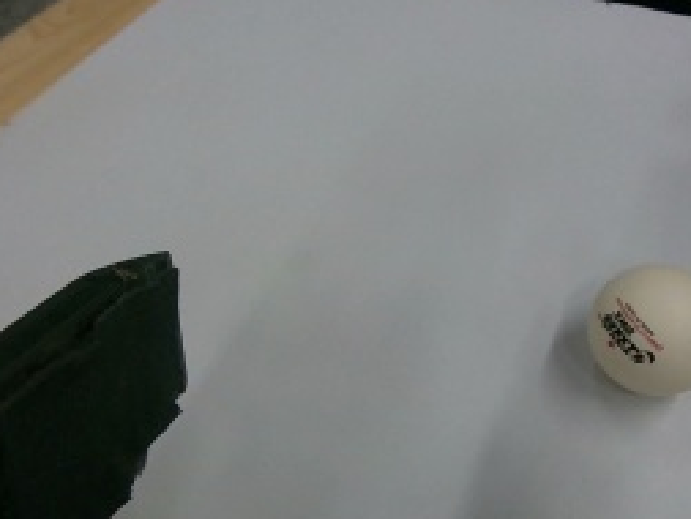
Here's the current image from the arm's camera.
[request] Straight-line distance, the surface at x=411, y=105 to the surface at x=53, y=473? (Unit: m)
[reply] 0.242 metres
[request] Work out how far the surface at x=1, y=157 is from the camera's viewpoint. (Unit: m)
[reply] 0.289 metres
[request] Next: the surface at x=648, y=290 or the surface at x=411, y=105, which is closer to the camera?
[reply] the surface at x=648, y=290
[request] Estimate depth: the surface at x=176, y=432. (Unit: m)
[reply] 0.194 metres
